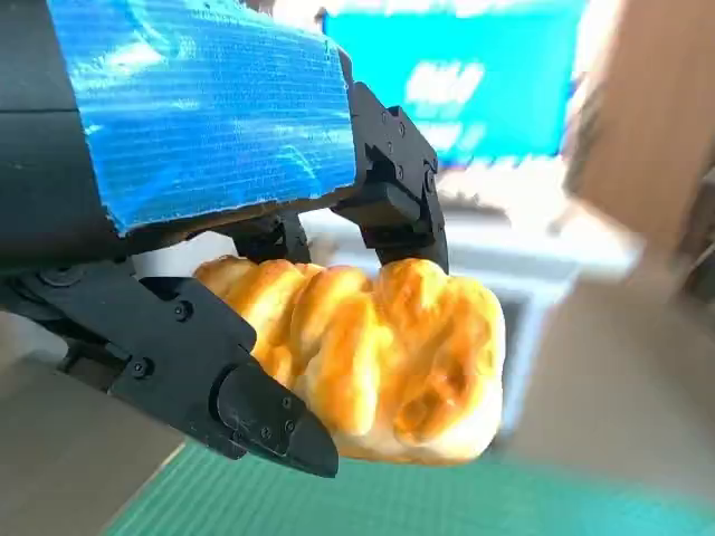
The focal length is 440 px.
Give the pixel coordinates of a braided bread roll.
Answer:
(369, 357)

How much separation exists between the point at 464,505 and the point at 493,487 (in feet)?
0.108

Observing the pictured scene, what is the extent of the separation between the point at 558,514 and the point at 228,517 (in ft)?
0.767

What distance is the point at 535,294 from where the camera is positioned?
0.598 meters

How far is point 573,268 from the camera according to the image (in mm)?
585

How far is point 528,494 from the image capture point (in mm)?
332

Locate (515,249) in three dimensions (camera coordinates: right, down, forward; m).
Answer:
(0.212, -0.028, 0.581)

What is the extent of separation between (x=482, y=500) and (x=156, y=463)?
24.2 cm

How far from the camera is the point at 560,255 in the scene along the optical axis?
0.581 meters

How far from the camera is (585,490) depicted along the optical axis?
1.114ft

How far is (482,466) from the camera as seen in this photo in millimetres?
357

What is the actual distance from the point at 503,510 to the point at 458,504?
0.032 metres

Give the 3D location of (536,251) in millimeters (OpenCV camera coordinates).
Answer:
(240, -25, 580)

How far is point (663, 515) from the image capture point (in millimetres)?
323

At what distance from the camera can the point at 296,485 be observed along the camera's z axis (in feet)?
1.049
